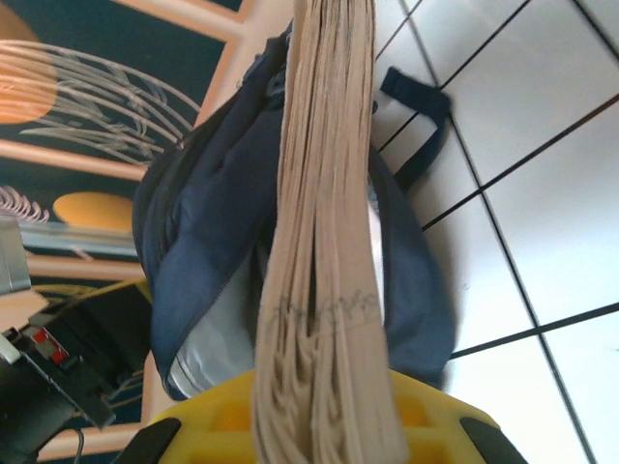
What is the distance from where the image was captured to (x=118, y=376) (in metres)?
0.238

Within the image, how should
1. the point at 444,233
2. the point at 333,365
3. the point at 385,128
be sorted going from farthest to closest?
the point at 385,128 > the point at 444,233 > the point at 333,365

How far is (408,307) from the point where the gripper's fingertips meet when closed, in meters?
0.180

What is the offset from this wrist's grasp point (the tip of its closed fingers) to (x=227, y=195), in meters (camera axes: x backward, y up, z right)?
(-0.140, 0.059, -0.052)

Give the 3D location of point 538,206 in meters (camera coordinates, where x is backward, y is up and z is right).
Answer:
(-0.232, 0.018, 0.140)

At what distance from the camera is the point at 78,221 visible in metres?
0.843

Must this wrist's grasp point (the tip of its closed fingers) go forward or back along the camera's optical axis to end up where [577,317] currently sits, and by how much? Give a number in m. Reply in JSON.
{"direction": "forward", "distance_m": 0.112}

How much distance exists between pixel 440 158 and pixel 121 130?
1.754ft

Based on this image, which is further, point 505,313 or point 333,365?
point 505,313

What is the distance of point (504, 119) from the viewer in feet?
0.849

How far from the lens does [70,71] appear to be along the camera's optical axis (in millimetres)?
518

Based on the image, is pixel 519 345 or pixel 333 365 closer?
pixel 333 365

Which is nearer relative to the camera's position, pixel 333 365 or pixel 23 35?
pixel 333 365

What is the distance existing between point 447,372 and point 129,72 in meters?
0.545

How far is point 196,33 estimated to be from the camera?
0.491 meters

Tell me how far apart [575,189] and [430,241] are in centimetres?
10.9

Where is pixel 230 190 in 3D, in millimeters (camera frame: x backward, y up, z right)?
(-233, 28, -48)

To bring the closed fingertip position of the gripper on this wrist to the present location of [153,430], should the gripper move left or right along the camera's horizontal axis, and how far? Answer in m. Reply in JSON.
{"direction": "left", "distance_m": 0.027}

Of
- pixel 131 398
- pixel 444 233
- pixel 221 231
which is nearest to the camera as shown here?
pixel 221 231

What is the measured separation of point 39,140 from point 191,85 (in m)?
0.283

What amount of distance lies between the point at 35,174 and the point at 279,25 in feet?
1.728

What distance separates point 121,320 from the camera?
0.808 ft

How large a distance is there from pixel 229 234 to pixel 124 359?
0.355ft

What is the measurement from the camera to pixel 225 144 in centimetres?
24.8

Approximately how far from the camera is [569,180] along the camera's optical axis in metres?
0.218

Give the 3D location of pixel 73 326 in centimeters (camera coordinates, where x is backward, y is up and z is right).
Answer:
(-22.8, -5.4, -14.2)

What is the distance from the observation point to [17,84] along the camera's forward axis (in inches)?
20.69
